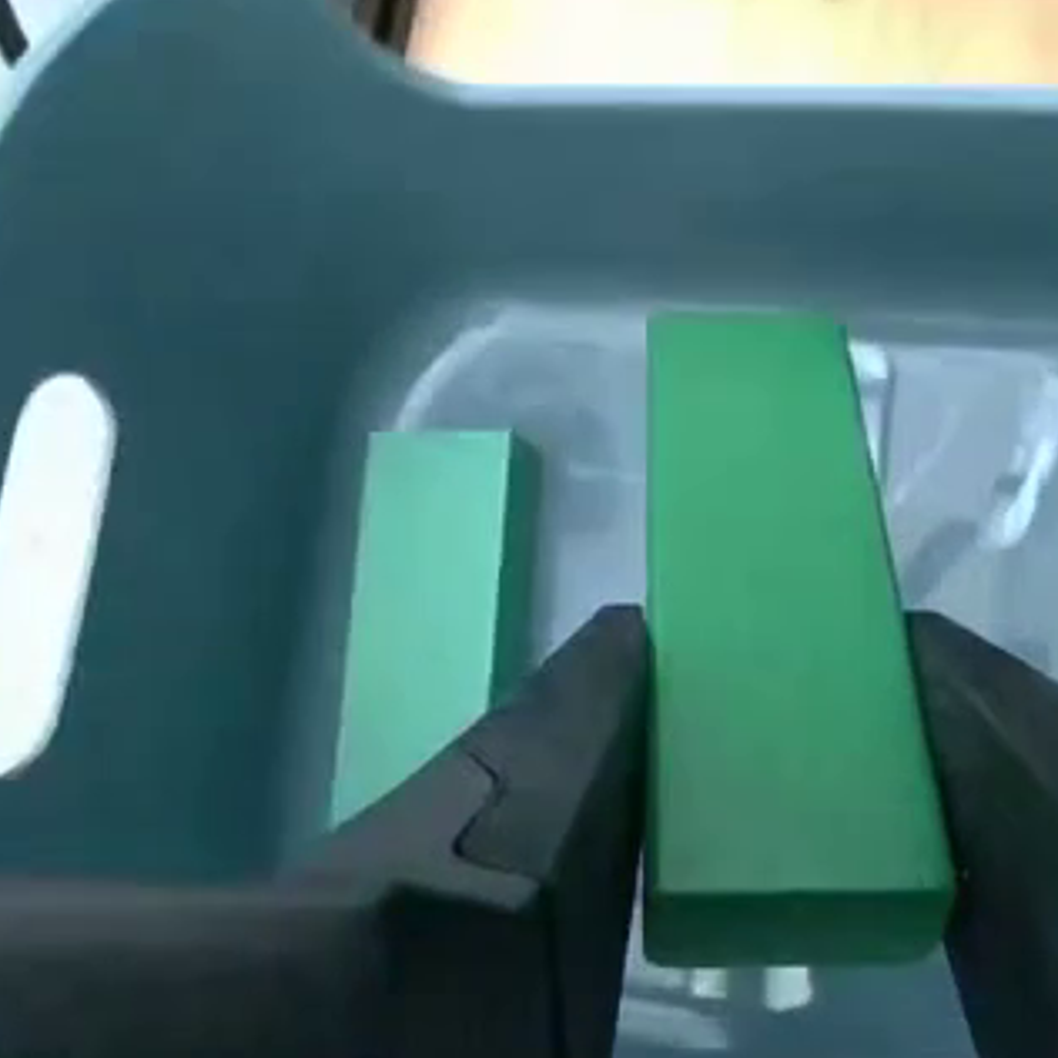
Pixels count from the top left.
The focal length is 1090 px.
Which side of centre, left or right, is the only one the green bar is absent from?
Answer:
Left
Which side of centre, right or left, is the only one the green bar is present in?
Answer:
Right
